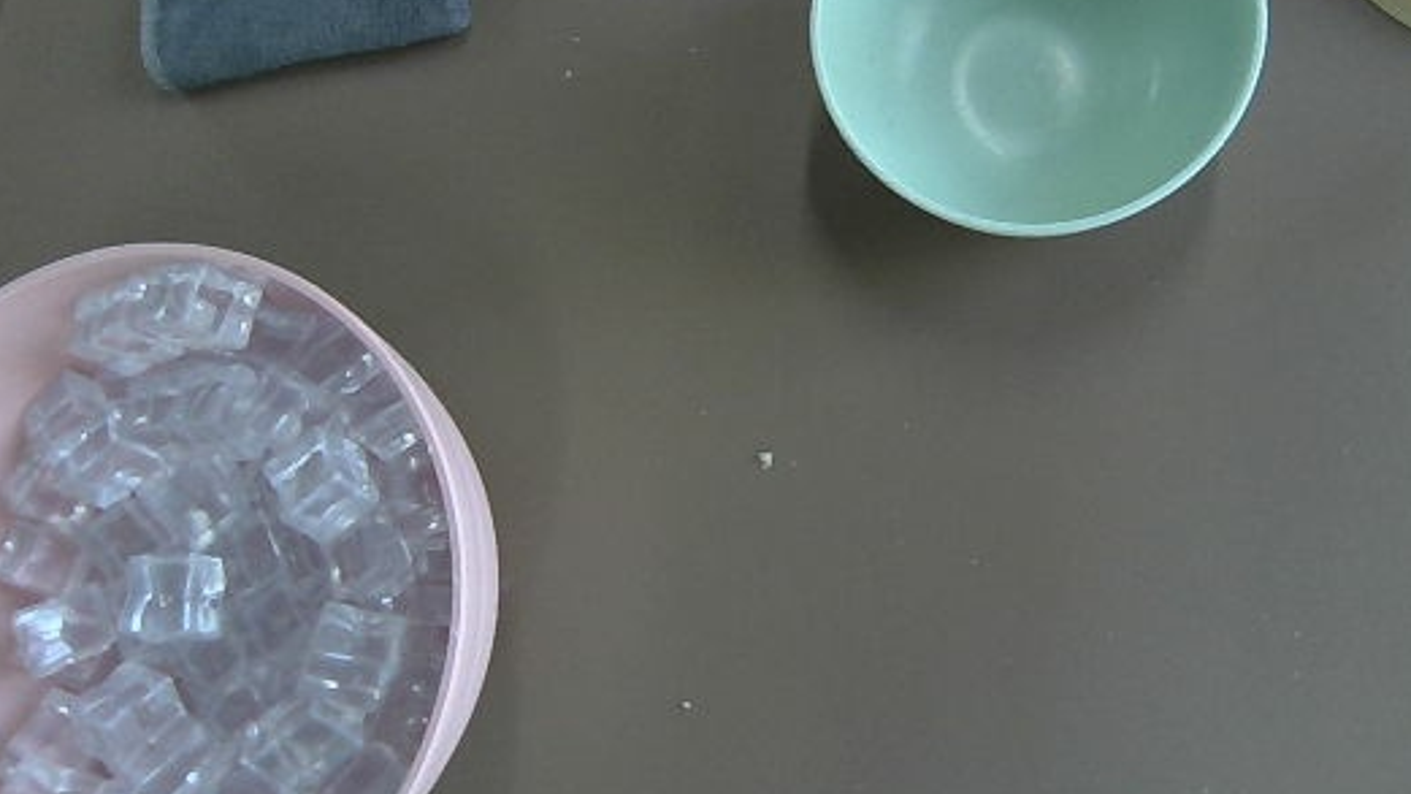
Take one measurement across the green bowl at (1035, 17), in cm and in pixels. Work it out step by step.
True size ≈ 13.4 cm
Opposite edges: (811, 24), (1266, 24)
Size in pixels = 1266 - 811 = 455 px
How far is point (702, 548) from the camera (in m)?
0.412
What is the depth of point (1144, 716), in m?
0.383
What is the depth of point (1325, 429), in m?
0.393
